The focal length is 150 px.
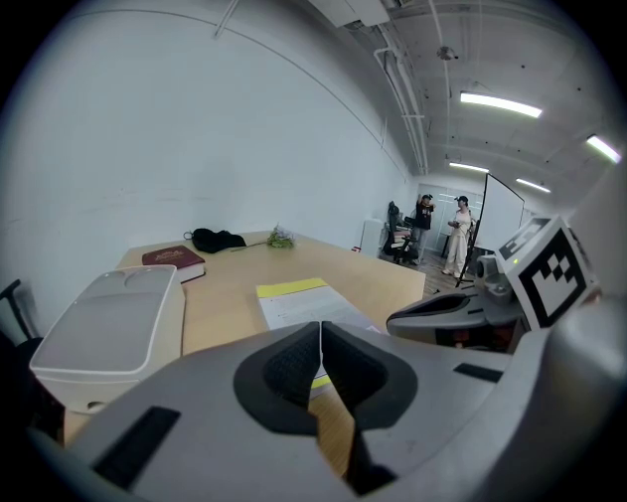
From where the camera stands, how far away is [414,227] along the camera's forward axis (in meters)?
2.91

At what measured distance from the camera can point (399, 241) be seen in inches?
89.64

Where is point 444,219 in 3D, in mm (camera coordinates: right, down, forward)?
(4249, -1030, 3872)

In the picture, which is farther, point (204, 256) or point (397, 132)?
point (397, 132)

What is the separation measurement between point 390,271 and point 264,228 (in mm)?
884

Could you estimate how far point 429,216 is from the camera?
273.1 cm

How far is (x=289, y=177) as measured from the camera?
3.636ft

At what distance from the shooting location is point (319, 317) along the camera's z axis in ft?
0.90

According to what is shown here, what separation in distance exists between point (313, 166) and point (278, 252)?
39.16 inches

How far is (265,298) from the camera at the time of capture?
31.1cm

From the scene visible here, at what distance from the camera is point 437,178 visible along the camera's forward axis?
3.89 meters

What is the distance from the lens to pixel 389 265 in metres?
0.64

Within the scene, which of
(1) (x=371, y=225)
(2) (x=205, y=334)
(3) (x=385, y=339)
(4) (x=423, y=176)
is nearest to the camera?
(3) (x=385, y=339)

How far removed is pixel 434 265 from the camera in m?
3.11

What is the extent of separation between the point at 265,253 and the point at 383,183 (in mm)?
2835

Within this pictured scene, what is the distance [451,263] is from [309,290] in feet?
12.67

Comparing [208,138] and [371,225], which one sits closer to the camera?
[208,138]

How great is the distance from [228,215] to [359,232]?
194.7 cm

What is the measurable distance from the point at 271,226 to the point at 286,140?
670mm

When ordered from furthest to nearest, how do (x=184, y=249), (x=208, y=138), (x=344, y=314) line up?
1. (x=208, y=138)
2. (x=184, y=249)
3. (x=344, y=314)

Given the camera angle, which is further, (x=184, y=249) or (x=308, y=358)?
(x=184, y=249)

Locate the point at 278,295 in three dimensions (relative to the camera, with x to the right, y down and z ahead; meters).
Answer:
(-0.079, 0.101, 0.328)

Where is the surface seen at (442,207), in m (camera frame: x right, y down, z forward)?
(4.225, -1.433, 3.887)
